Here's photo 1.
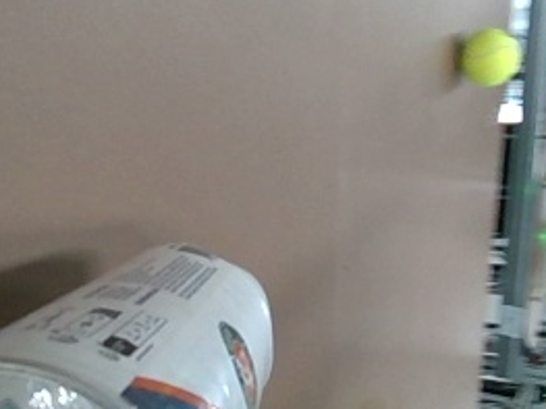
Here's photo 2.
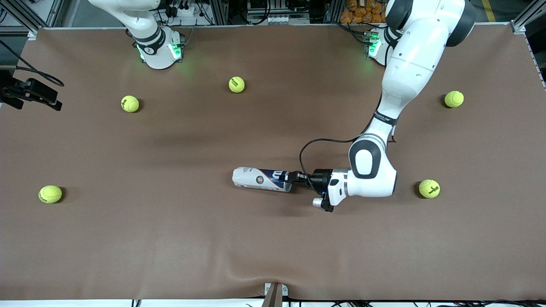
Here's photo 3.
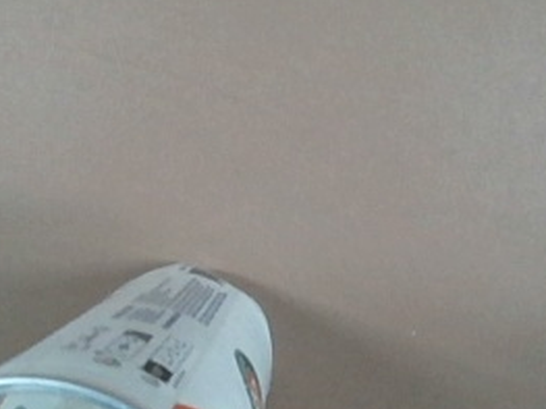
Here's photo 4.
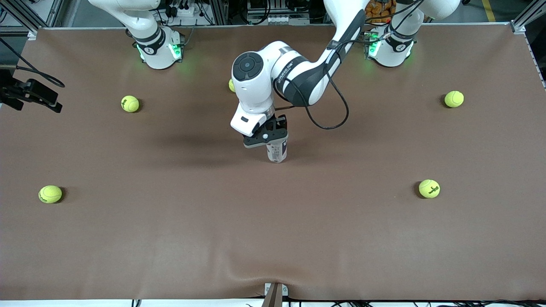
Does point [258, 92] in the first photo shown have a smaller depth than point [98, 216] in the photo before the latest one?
no
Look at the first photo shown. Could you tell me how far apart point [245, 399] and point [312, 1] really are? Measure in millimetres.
376
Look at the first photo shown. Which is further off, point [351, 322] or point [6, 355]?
point [351, 322]
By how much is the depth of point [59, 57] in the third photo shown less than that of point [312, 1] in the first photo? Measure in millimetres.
192
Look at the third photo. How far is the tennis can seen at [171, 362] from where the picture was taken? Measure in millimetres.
198
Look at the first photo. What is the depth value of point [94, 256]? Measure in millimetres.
344
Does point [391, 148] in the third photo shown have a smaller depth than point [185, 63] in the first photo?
yes
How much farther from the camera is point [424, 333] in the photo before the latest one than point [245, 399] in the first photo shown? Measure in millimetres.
132
